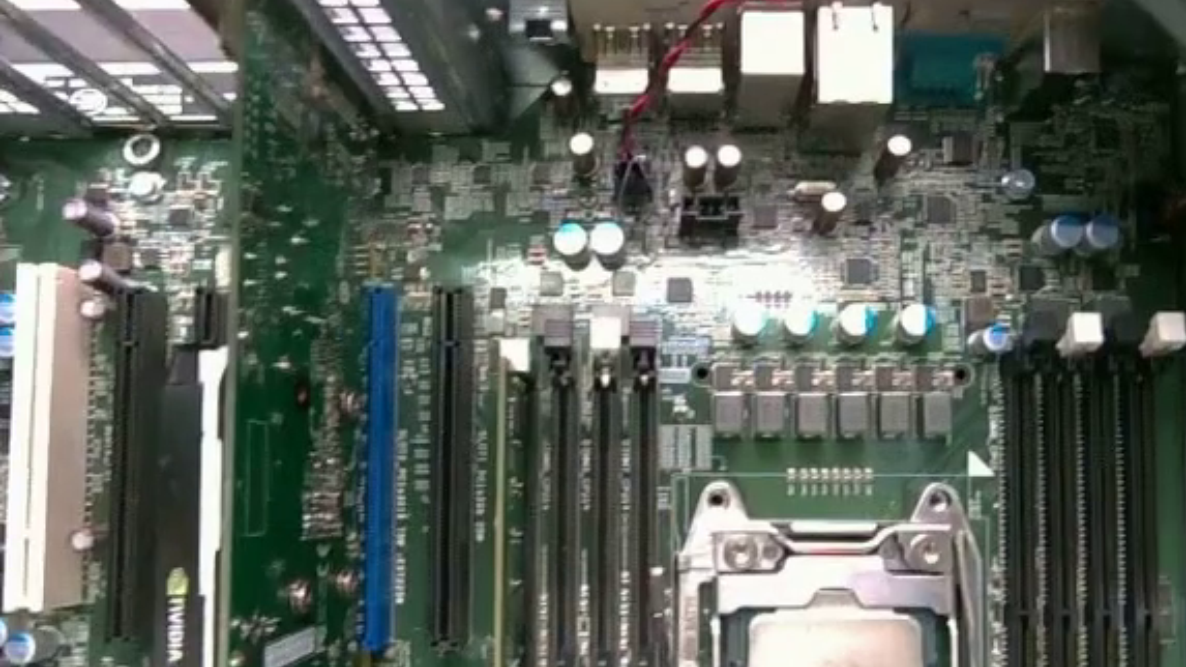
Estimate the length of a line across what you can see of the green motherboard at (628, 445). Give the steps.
Actual span ~ 28.1 cm
Edges: (87, 458), (1180, 432)
Span in the image = sqrt((1180 - 87)**2 + (458 - 432)**2) = 1093 px
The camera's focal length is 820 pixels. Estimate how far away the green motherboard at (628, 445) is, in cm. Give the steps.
Distance from the camera = focal length * actual span / span in the image = 820 * 28.1 / 1093 = 21.1 cm
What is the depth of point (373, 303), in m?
0.202
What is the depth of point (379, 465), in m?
0.205
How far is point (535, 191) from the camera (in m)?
0.213
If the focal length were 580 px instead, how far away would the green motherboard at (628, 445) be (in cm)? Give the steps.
Distance from the camera = focal length * actual span / span in the image = 580 * 28.1 / 1093 = 14.9 cm
